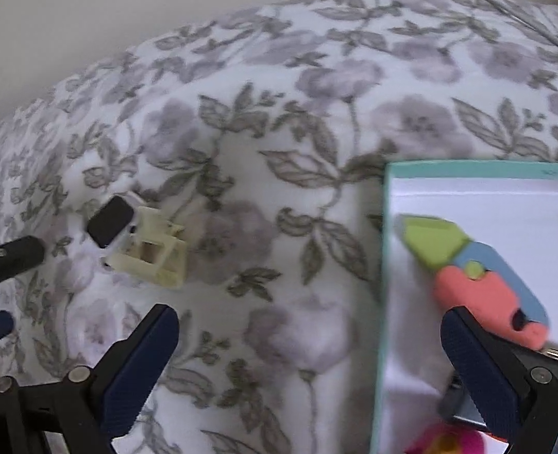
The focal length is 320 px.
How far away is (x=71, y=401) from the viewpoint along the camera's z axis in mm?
58

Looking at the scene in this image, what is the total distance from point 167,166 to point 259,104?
92mm

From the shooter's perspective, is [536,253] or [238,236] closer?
[536,253]

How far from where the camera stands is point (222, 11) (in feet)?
1.070

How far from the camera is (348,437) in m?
0.146

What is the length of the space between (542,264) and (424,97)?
0.147m

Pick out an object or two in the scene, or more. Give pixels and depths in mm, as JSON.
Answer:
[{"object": "teal-rimmed white cardboard tray", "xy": [514, 172], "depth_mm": 147}]

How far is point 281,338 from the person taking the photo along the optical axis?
7.03 inches

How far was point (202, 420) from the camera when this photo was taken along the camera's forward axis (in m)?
0.172

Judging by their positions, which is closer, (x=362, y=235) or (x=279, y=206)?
(x=362, y=235)

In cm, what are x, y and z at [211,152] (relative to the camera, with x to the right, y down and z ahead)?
(-5.4, -5.8, 24.3)

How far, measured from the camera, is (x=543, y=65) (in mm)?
182

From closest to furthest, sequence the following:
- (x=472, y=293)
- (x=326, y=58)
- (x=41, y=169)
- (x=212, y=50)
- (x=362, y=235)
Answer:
(x=472, y=293)
(x=362, y=235)
(x=326, y=58)
(x=212, y=50)
(x=41, y=169)

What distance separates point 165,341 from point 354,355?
0.107m

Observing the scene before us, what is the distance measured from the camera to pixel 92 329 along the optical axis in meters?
0.220

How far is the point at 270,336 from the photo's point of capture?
18.1 cm

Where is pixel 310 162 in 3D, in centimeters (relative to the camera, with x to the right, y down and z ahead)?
(2.2, -4.4, 21.3)

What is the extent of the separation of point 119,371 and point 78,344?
0.677 ft
